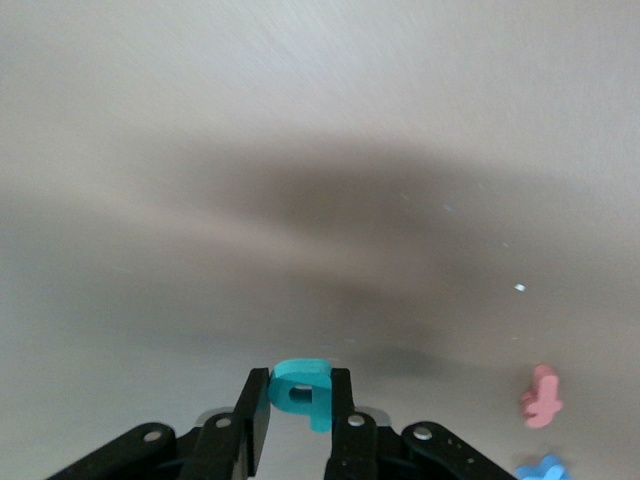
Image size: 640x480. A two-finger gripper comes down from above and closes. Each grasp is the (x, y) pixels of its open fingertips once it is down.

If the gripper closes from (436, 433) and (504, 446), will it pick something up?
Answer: No

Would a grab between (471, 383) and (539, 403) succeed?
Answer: No

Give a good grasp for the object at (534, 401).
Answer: [[505, 386], [576, 401]]

